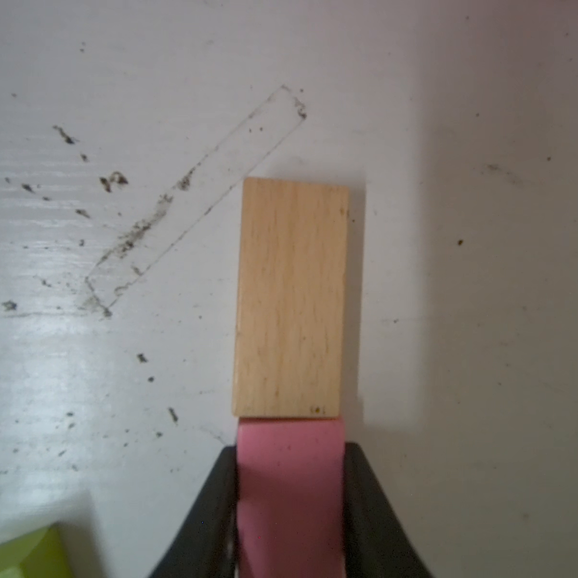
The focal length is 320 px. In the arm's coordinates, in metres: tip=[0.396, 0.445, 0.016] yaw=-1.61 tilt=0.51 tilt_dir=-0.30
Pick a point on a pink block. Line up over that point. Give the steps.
Pink block: at (290, 505)
Going straight down, the gripper lands at: (283, 469)
Gap right in the picture ≈ 0.000 m
Gap up in the picture ≈ -0.001 m
Picture right, in the arm's axes = (cos(yaw), sin(yaw)) = (cos(-1.61), sin(-1.61)) = (-0.039, -0.999)
Picture up, in the arm's axes = (-sin(yaw), cos(yaw)) = (0.999, -0.039)
Move = gap right * picture right + gap up * picture up = 0.000 * (-0.039, -0.999) + (-0.001) * (0.999, -0.039) = (-0.001, 0.000) m
Goal = tip + move = (0.396, 0.445) + (-0.001, 0.000) = (0.395, 0.445) m
Length of the move = sqrt((-0.001)^2 + 0.000^2) = 0.001 m
Lined up before moving (within 0.02 m)? 0.001 < 0.02, so yes
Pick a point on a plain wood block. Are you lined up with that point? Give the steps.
Plain wood block: at (292, 297)
Going straight down, the gripper lands at: (283, 469)
Gap right in the picture ≈ 0.000 m
Gap up in the picture ≈ 0.048 m
Picture right, in the arm's axes = (cos(yaw), sin(yaw)) = (cos(-1.61), sin(-1.61)) = (-0.039, -0.999)
Picture up, in the arm's axes = (-sin(yaw), cos(yaw)) = (0.999, -0.039)
Move = gap right * picture right + gap up * picture up = 0.000 * (-0.039, -0.999) + 0.048 * (0.999, -0.039) = (0.048, -0.002) m
Goal = tip + move = (0.396, 0.445) + (0.048, -0.002) = (0.444, 0.443) m
Length of the move = sqrt(0.048^2 + (-0.002)^2) = 0.048 m
Lined up (within 0.02 m)? 0.048 >= 0.02, so no
